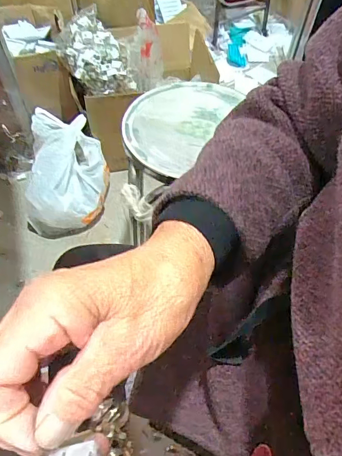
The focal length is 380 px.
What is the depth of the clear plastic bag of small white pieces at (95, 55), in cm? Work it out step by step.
Edge pixels: (78, 12), (135, 91)
Physical span ≈ 28.3 cm
Span in the image = √((135 − 78)² + (91 − 12)²) = 97 px
Depth = focal length × physical span / span in the image = 380 × 28.3 / 97 = 110.9 cm
